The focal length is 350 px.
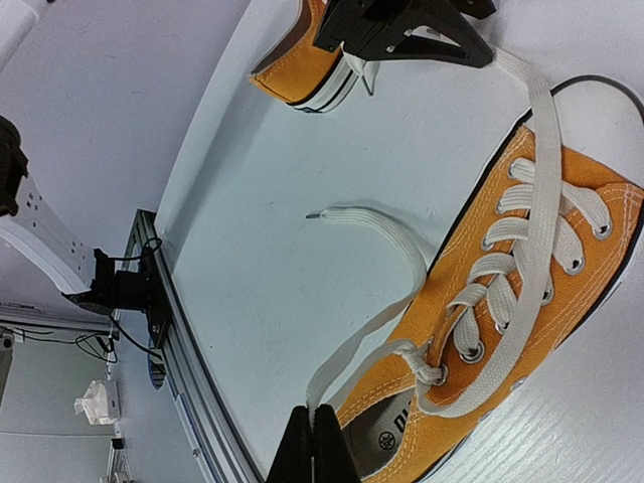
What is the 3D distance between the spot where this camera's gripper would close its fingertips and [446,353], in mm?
55

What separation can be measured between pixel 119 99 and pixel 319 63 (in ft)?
1.43

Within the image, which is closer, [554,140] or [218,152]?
[554,140]

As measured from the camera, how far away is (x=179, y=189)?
550 mm

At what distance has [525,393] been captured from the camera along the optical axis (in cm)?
14.1

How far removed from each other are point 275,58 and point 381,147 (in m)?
0.11

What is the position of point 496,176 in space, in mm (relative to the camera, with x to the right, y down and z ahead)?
(83, -30, 142)

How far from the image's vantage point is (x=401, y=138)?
22.8cm

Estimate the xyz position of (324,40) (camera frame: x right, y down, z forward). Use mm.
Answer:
(6, -112, 170)

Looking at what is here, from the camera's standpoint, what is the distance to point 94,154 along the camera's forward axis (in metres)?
0.53

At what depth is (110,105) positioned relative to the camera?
0.50 metres

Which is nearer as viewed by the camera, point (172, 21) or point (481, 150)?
point (481, 150)

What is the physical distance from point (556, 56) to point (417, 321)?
173 millimetres

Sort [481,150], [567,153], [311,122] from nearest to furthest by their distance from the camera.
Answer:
[567,153] < [481,150] < [311,122]

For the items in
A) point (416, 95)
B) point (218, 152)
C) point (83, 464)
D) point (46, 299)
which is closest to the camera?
point (416, 95)

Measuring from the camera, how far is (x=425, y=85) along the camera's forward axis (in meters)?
0.22

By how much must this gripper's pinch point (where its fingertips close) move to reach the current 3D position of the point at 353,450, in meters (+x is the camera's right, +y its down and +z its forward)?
(0.021, 0.074, 0.089)

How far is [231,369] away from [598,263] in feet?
1.10

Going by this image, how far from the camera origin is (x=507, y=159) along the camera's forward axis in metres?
0.14

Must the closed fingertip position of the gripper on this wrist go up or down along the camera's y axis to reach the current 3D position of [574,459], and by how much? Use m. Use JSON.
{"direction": "down", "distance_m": 0.055}

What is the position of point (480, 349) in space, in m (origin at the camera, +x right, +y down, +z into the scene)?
(0.061, 0.039, 0.113)

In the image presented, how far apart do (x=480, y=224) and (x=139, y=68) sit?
1.921ft

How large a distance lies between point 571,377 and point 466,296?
0.258 feet

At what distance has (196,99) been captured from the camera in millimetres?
571

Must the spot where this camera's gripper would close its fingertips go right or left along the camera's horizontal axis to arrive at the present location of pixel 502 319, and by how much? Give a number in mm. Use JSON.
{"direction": "right", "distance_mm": 65}

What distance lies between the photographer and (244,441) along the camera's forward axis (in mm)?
310

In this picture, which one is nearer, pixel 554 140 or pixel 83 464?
pixel 554 140
